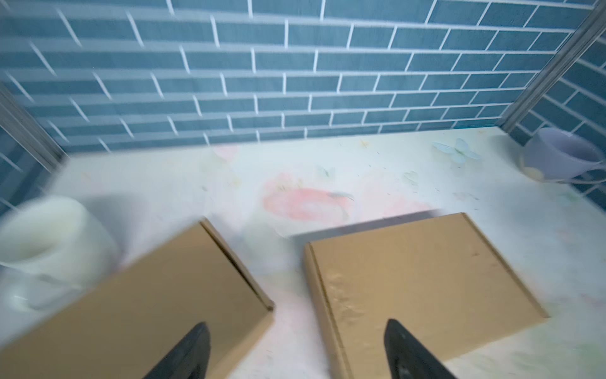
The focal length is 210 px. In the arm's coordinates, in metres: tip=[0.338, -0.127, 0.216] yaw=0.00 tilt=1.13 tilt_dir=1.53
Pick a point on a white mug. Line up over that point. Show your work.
White mug: at (45, 240)
Where the gripper would land: (277, 366)
Gap right in the image ≈ -0.300 m
Gap up in the image ≈ 0.120 m
Image right, in the arm's axes = (cos(yaw), sin(yaw)) = (cos(0.00), sin(0.00)) = (1.000, 0.000)
Image up, in the arm's axes = (-sin(yaw), cos(yaw)) = (0.000, 1.000)
Move = gap right × image right + gap up × image up = -0.300 × (1.000, 0.000) + 0.120 × (0.000, 1.000) = (-0.300, 0.120) m
Target = tip + move = (0.338, -0.127) + (-0.300, 0.120) = (0.038, -0.007) m
Distance to move = √((-0.300)² + 0.120²) = 0.323 m
Lined up before moving (within 0.02 m)? 0.323 ≥ 0.02, so no
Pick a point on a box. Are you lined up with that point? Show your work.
Box: at (426, 274)
Where the gripper would land: (277, 366)
Gap right in the image ≈ 0.198 m
Gap up in the image ≈ 0.093 m
Image right, in the arm's axes = (cos(yaw), sin(yaw)) = (cos(0.00), sin(0.00)) = (1.000, 0.000)
Image up, in the arm's axes = (-sin(yaw), cos(yaw)) = (0.000, 1.000)
Move = gap right × image right + gap up × image up = 0.198 × (1.000, 0.000) + 0.093 × (0.000, 1.000) = (0.198, 0.093) m
Target = tip + move = (0.338, -0.127) + (0.198, 0.093) = (0.536, -0.034) m
Distance to move = √(0.198² + 0.093²) = 0.219 m
Lined up (within 0.02 m)? 0.219 ≥ 0.02, so no
